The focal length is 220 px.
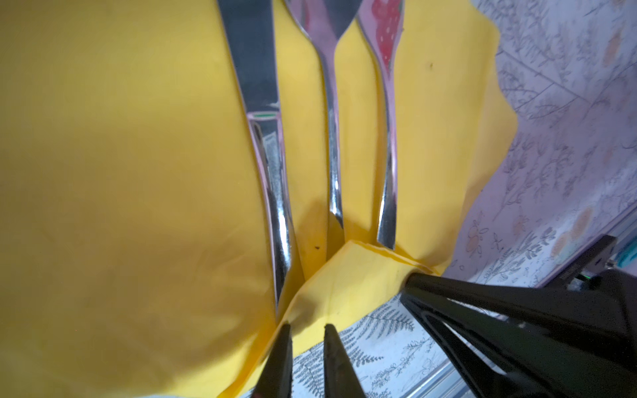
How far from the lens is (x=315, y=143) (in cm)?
8.5

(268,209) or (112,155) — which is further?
(268,209)

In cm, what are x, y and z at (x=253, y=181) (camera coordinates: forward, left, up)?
(8.0, 2.0, 0.9)

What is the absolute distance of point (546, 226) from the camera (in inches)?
7.95

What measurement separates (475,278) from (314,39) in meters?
0.195

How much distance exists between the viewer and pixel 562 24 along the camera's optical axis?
0.128 metres

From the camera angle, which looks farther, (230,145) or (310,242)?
(310,242)

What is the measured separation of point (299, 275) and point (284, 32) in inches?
3.38

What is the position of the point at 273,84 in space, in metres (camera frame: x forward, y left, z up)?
(0.072, 0.012, 0.037)

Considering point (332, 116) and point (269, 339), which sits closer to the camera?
point (332, 116)

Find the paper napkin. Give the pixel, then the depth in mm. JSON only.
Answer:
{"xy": [138, 172], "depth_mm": 65}

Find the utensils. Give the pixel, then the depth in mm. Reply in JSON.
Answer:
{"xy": [331, 138], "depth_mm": 85}

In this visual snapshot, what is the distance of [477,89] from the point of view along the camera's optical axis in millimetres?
109

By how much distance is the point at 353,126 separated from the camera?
0.291 feet

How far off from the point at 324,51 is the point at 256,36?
2.3cm

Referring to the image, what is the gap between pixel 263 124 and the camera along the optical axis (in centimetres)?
7.4

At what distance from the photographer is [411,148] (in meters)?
0.104

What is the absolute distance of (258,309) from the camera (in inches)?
3.79

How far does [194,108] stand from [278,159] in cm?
2.9
